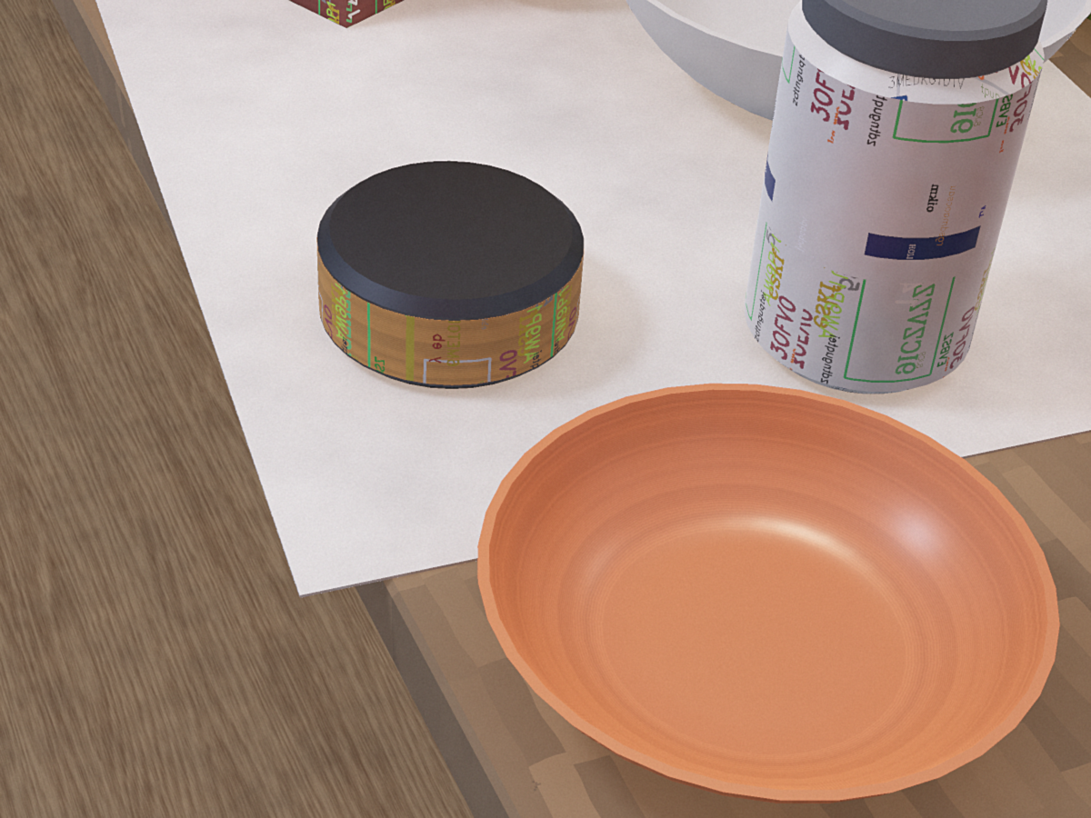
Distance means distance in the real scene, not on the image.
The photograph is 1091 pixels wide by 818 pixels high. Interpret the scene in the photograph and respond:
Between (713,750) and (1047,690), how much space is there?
0.098m

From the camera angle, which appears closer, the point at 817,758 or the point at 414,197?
the point at 817,758

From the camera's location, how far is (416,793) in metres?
1.316

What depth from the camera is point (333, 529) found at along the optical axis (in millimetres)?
524

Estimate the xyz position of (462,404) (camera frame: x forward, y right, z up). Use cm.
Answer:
(57.0, -2.6, 0.1)

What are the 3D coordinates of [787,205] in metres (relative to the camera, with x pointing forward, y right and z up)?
(0.554, 0.073, 0.061)

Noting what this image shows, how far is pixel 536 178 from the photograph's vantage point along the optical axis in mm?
670

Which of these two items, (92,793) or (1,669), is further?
(1,669)

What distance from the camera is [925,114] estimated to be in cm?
51.1

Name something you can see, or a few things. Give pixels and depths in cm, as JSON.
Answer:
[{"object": "bowl", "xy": [767, 593], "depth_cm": 50.9}]

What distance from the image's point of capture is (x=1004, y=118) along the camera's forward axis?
1.708 feet

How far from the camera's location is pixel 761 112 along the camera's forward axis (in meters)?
0.681

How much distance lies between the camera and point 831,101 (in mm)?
522

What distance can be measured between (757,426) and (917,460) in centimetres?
4.7

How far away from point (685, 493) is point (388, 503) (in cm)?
8.6

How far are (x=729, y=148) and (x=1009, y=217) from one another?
0.349 feet

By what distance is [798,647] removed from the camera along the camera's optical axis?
49.4cm

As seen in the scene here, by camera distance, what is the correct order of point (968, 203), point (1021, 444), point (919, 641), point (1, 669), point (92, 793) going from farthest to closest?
point (1, 669)
point (92, 793)
point (1021, 444)
point (968, 203)
point (919, 641)
